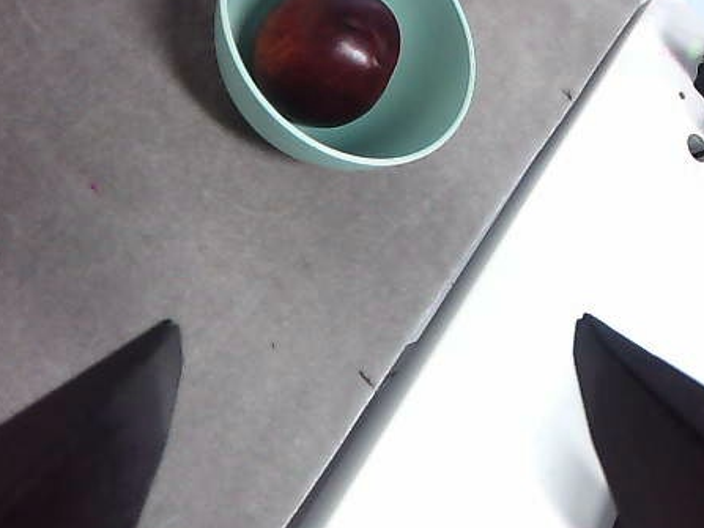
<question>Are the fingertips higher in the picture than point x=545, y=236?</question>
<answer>no</answer>
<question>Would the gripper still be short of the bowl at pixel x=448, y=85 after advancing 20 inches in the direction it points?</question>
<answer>no</answer>
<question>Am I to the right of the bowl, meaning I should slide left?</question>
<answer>no</answer>
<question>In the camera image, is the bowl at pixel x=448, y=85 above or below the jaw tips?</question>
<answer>above</answer>
